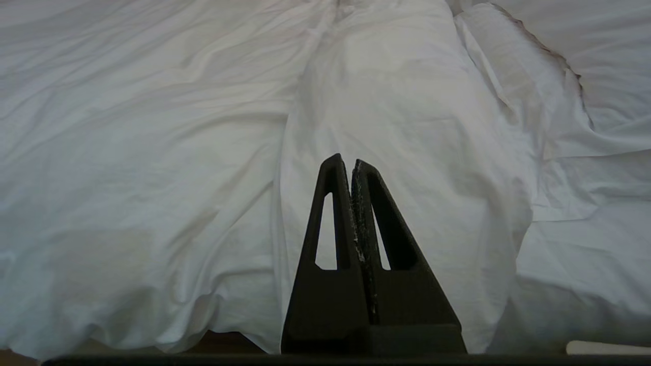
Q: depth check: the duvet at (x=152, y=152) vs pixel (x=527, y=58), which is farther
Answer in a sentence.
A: Pixel (x=527, y=58), it's more distant.
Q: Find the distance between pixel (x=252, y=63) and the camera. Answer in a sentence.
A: I'd estimate 68.2 cm.
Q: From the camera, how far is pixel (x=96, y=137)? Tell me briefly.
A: Somewhere near 44.5 cm.
